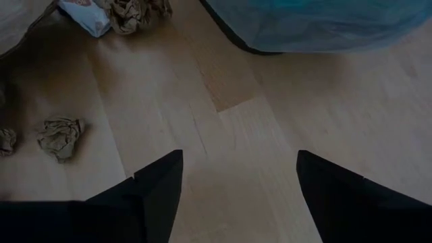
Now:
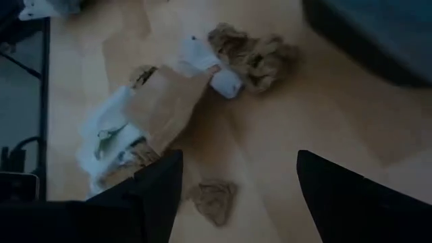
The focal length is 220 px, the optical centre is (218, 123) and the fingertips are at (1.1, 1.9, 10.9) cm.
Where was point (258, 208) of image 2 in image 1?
[111, 151]
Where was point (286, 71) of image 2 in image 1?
[158, 23]
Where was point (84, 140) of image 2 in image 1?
out of view
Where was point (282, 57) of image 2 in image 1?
[152, 3]
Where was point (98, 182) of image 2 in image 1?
out of view
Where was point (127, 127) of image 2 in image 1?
out of view
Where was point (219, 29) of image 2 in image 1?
out of view
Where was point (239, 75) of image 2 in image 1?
[105, 13]
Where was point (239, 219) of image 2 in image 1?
[88, 158]
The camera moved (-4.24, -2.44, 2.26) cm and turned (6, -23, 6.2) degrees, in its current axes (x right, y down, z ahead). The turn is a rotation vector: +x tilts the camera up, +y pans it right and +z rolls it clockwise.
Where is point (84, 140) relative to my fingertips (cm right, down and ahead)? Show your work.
In image 1: out of view, so can't triangulate
Estimated depth ≈ 26.6 cm
Right of the camera ≈ -16.4 cm
Down from the camera ≈ 2.2 cm
Offset = (right, down, depth) − fingertips = (-16.4, 2.2, 26.6) − (1.1, 1.9, 10.9) = (-17.5, 0.3, 15.7) cm
Between the fingers? no
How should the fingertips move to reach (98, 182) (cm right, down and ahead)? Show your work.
In image 1: out of view, so can't triangulate
Estimated depth ≈ 21.8 cm
Right of the camera ≈ -12.1 cm
Down from the camera ≈ 6.0 cm
Offset = (right, down, depth) − fingertips = (-12.1, 6.0, 21.8) − (1.1, 1.9, 10.9) = (-13.2, 4.1, 10.9) cm
Between the fingers? no
